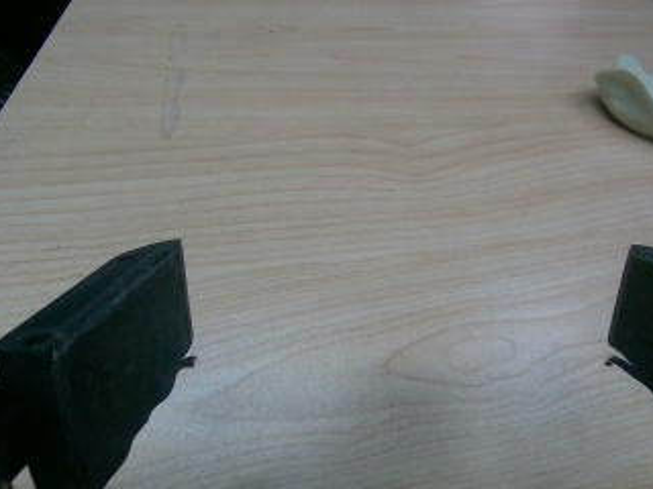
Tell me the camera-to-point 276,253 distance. I'd say 170 mm.
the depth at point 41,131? Approximately 223 mm.
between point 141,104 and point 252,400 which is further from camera Point 141,104 is farther.
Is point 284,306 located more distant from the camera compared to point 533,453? Yes.
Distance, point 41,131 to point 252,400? 179 mm or so.
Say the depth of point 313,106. About 250 mm.
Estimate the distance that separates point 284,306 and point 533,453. approx 88 mm
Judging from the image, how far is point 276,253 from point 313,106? roughly 114 mm
